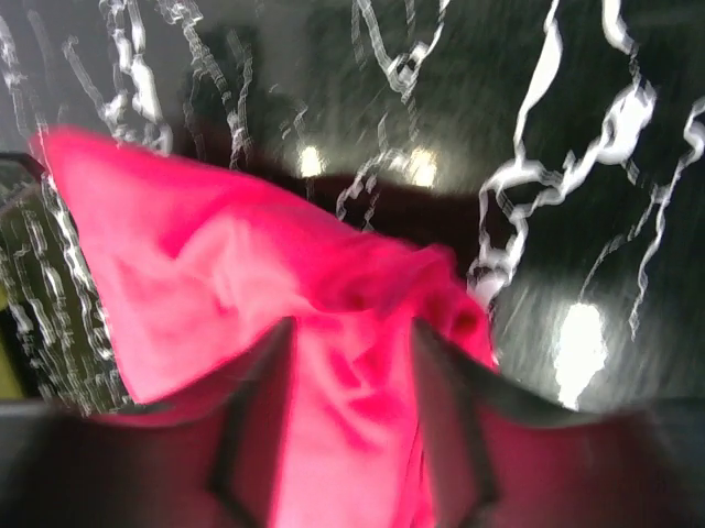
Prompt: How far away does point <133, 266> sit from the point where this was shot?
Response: 204 millimeters

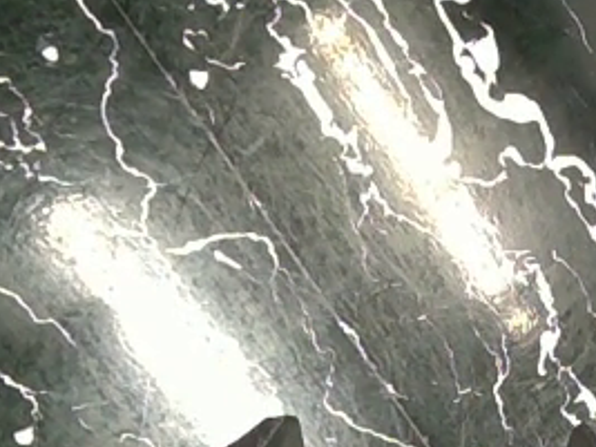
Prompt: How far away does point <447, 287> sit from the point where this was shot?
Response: 364 millimeters

